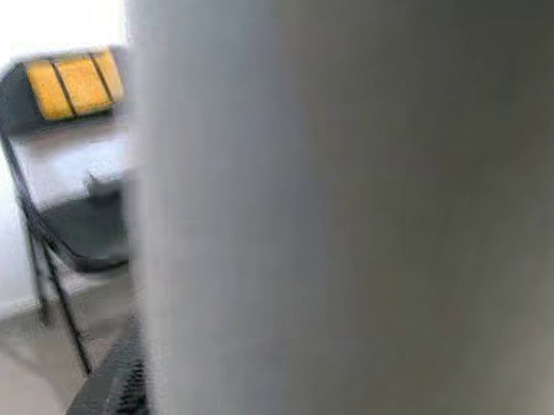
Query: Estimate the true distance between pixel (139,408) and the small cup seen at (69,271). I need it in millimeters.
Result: I don't see any small cup in this image.
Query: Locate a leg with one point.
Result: (371,227)
